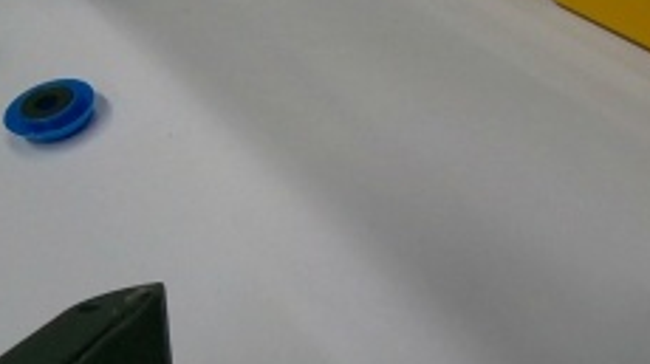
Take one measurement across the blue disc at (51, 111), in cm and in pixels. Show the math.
Real size: about 2.8 cm
Edge pixels: (12, 132), (93, 91)
Size in the image = sqrt((93 - 12)^2 + (132 - 91)^2) = 91 px
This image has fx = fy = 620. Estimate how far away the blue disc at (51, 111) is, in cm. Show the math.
Depth = focal length * real size / size in the image = 620 * 2.8 / 91 = 19.1 cm
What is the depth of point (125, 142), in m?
0.20
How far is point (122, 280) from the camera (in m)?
0.17
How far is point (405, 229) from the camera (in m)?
0.17
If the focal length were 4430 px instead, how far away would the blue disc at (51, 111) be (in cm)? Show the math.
Depth = focal length * real size / size in the image = 4430 * 2.8 / 91 = 136.3 cm
